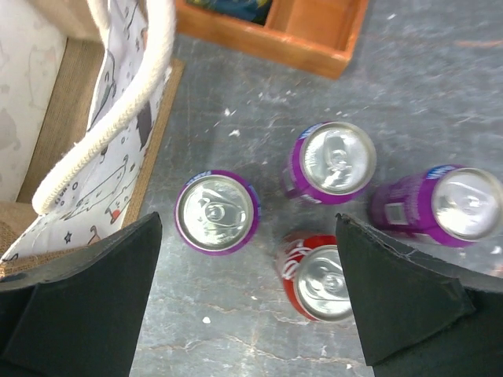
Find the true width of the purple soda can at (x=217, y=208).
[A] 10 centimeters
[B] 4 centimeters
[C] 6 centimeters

[C] 6 centimeters

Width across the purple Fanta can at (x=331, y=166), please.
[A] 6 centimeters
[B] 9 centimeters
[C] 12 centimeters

[A] 6 centimeters

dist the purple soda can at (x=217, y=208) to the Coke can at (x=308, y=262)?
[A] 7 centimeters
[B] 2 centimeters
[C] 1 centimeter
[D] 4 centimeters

[A] 7 centimeters

